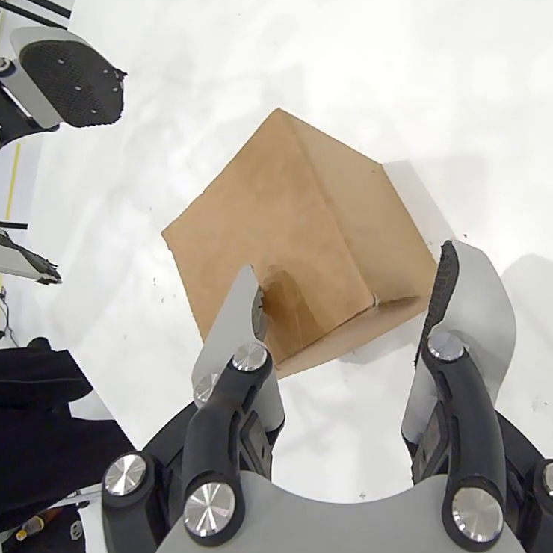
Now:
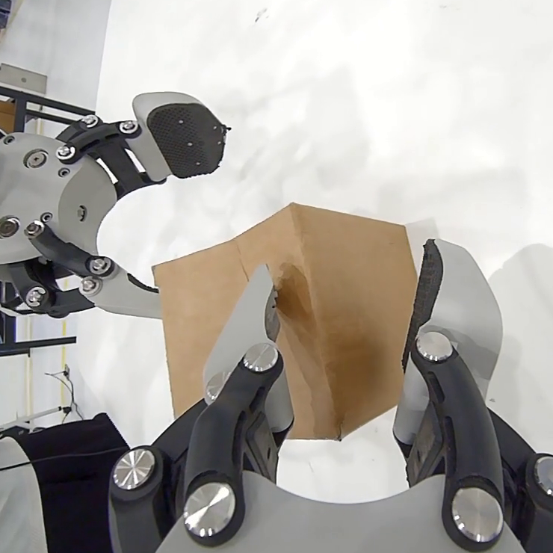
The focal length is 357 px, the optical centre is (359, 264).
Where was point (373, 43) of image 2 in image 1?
out of view
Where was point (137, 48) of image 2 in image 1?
out of view
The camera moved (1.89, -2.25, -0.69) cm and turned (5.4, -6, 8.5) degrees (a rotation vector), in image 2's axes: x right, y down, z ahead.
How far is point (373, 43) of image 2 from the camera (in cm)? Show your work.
In image 1: out of view, so can't triangulate
Estimated depth ~ 19.8 cm
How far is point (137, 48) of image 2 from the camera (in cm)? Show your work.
In image 1: out of view, so can't triangulate
Estimated depth ~ 40.0 cm
